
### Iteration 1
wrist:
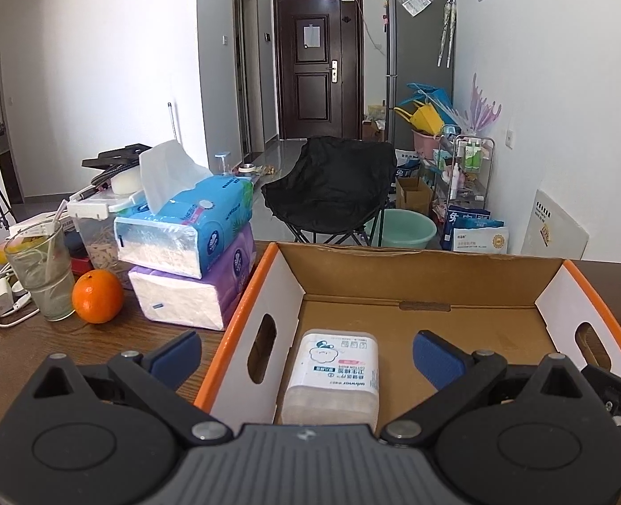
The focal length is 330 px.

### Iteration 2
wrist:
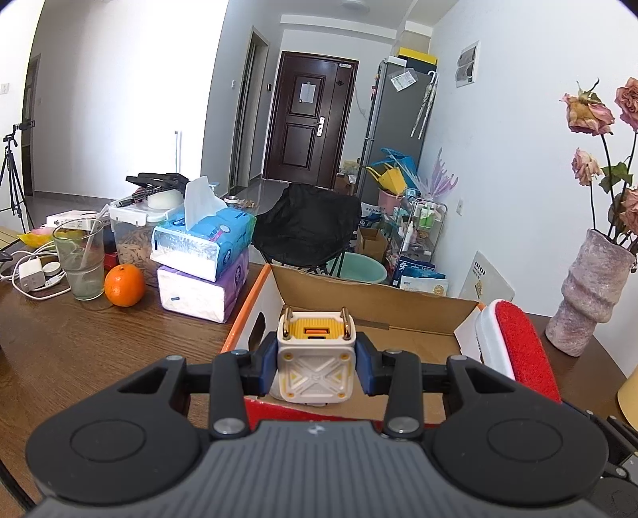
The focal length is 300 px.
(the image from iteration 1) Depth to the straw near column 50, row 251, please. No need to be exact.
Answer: approx. 29 cm
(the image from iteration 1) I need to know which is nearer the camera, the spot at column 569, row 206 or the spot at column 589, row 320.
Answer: the spot at column 589, row 320
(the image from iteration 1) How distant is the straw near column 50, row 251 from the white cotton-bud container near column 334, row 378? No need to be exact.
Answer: approx. 33 cm
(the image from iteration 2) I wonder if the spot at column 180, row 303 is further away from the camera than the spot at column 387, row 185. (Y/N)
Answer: N
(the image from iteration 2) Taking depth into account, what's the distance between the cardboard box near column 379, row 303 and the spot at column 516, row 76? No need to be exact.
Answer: approx. 147 cm
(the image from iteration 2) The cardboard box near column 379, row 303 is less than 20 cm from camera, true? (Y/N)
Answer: N
